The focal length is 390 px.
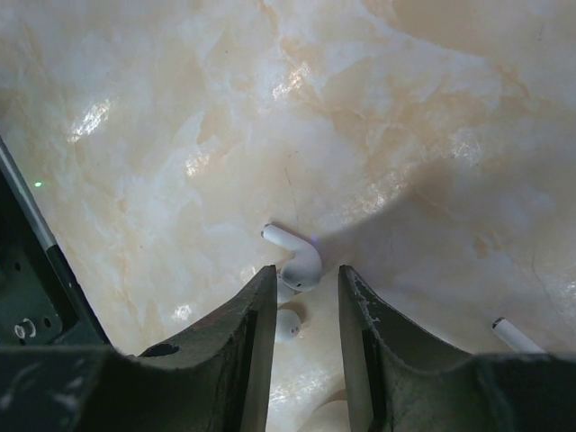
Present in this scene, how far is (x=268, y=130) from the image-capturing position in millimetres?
155

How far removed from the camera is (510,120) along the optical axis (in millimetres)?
111

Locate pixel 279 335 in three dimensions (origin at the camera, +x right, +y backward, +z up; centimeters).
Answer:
(-0.3, -16.2, -5.0)

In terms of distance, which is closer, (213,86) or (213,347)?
(213,347)

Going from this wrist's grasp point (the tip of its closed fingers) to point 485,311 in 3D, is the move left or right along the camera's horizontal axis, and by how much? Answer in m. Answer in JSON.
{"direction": "right", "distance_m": 0.059}

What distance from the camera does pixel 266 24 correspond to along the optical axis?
0.477ft

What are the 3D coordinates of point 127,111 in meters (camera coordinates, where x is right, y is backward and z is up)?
(-0.076, -0.192, 0.050)

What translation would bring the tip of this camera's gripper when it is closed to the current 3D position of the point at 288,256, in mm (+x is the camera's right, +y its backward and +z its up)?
(-8, -14, 4)

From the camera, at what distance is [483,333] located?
12.8 centimetres

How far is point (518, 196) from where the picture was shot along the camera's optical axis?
114mm

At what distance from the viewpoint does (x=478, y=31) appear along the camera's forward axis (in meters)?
0.11

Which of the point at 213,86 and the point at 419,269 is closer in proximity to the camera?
the point at 419,269

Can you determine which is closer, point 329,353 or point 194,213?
point 329,353

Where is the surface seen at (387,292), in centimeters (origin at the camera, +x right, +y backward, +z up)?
(3.7, -14.3, -2.9)

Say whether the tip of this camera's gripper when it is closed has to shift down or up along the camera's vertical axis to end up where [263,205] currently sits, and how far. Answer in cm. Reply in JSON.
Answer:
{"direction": "up", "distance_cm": 2.6}

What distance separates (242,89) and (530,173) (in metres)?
0.11

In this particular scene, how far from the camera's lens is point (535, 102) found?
0.11 m

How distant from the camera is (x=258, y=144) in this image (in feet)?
0.52

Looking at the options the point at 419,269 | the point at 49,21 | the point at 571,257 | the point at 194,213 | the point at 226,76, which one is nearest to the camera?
the point at 571,257

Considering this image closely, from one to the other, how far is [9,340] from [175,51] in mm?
245

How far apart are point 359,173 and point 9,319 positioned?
0.27 meters

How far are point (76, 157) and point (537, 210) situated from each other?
0.22 m

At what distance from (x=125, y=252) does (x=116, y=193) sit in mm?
32

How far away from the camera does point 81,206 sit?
0.746 feet

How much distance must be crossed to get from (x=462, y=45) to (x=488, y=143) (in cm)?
3.1

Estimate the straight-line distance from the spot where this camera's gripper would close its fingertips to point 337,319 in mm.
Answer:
25

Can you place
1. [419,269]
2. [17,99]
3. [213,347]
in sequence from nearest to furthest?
[213,347], [419,269], [17,99]
